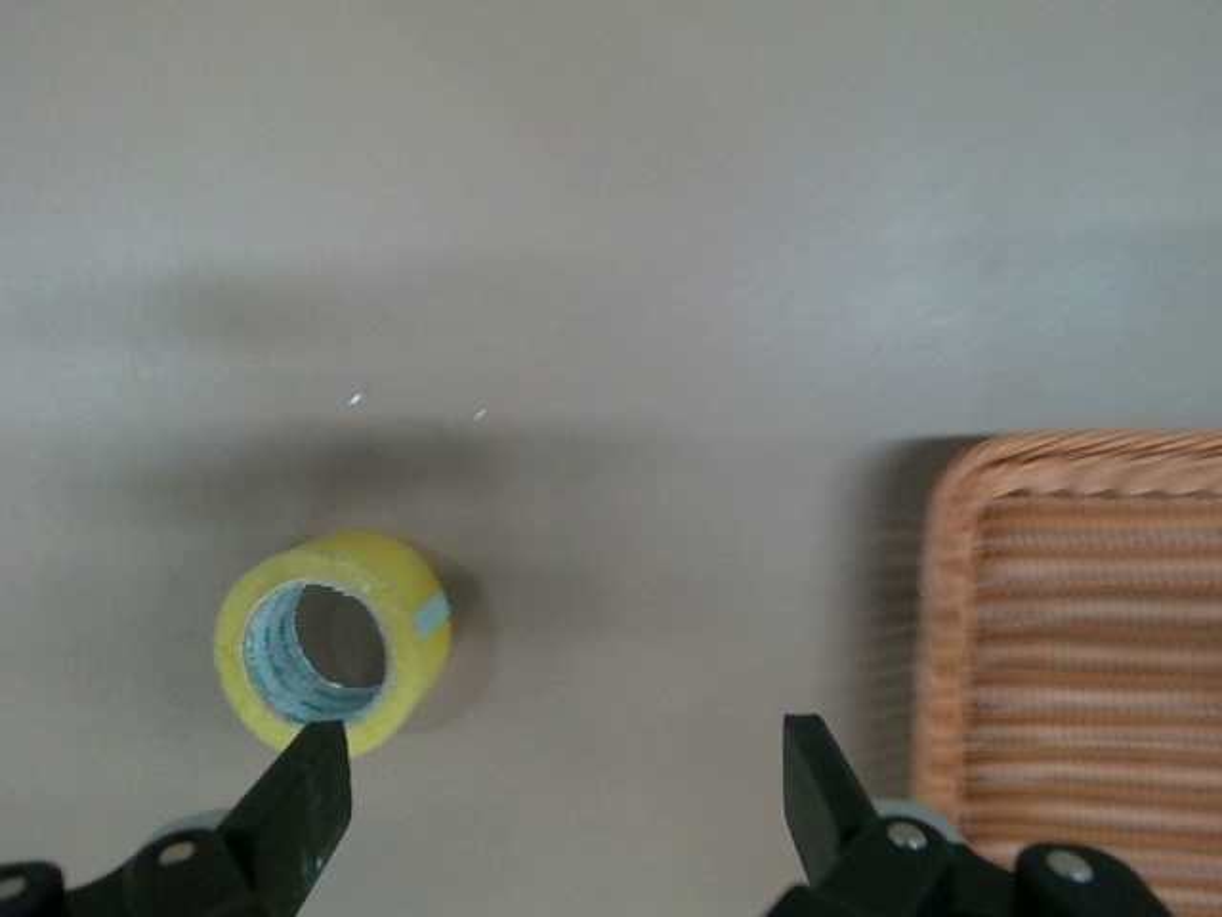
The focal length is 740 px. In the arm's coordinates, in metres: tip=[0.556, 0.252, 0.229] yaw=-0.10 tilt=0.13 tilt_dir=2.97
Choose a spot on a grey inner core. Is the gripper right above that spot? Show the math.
Grey inner core: pixel (312, 648)
Where the gripper would land: (644, 531)
Gap right in the picture: about -0.178 m
Gap up in the picture: about -0.064 m
Picture right, in the arm's axes = (cos(yaw), sin(yaw)) = (cos(-0.10), sin(-0.10)) = (0.995, -0.100)
Picture up, in the arm's axes = (-sin(yaw), cos(yaw)) = (0.100, 0.995)
Move = gap right * picture right + gap up * picture up = -0.178 * (0.995, -0.100) + (-0.064) * (0.100, 0.995) = (-0.184, -0.046) m
New position = tip + move = (0.556, 0.252) + (-0.184, -0.046) = (0.372, 0.206) m
Distance to move = sqrt((-0.184)^2 + (-0.046)^2) = 0.190 m
Lined up (within 0.02 m)? 0.190 >= 0.02, so no
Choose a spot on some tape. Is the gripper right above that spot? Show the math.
Tape: pixel (277, 692)
Where the gripper would land: (644, 531)
Gap right in the picture: about -0.178 m
Gap up in the picture: about -0.073 m
Picture right, in the arm's axes = (cos(yaw), sin(yaw)) = (cos(-0.10), sin(-0.10)) = (0.995, -0.100)
Picture up, in the arm's axes = (-sin(yaw), cos(yaw)) = (0.100, 0.995)
Move = gap right * picture right + gap up * picture up = -0.178 * (0.995, -0.100) + (-0.073) * (0.100, 0.995) = (-0.184, -0.055) m
New position = tip + move = (0.556, 0.252) + (-0.184, -0.055) = (0.372, 0.197) m
Distance to move = sqrt((-0.184)^2 + (-0.055)^2) = 0.192 m
Lined up (within 0.02 m)? 0.192 >= 0.02, so no
